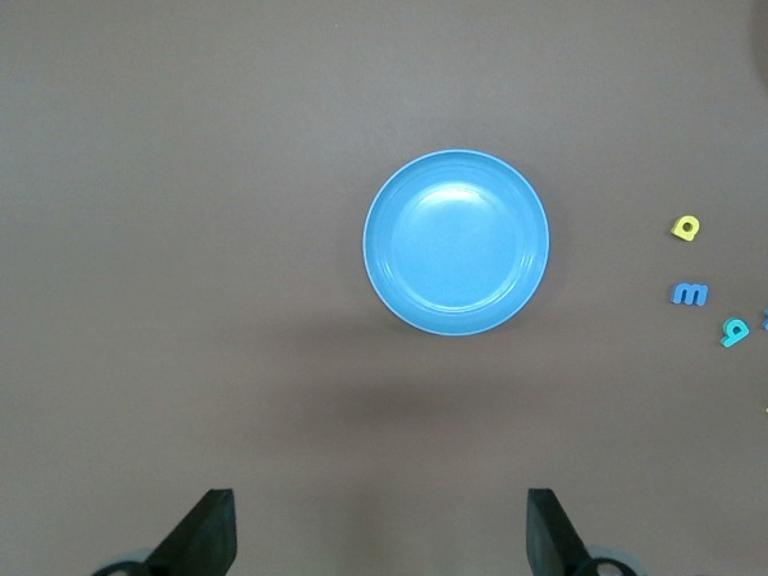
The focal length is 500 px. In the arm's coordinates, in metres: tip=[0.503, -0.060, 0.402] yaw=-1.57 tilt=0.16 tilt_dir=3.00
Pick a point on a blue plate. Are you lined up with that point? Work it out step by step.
Blue plate: at (456, 229)
Where the gripper would land: (411, 281)
Offset right in the picture ≈ 0.050 m
Offset up in the picture ≈ 0.056 m
Picture right, in the arm's axes = (cos(yaw), sin(yaw)) = (cos(-1.57), sin(-1.57)) = (0.001, -1.000)
Picture up, in the arm's axes = (-sin(yaw), cos(yaw)) = (1.000, 0.001)
Move = offset right · picture right + offset up · picture up = 0.050 · (0.001, -1.000) + 0.056 · (1.000, 0.001) = (0.056, -0.050) m
New position = tip + move = (0.503, -0.060) + (0.056, -0.050) = (0.559, -0.110) m
Length of the move = √(0.056² + (-0.050)²) = 0.075 m
Lined up (within 0.02 m)? 0.075 ≥ 0.02, so no
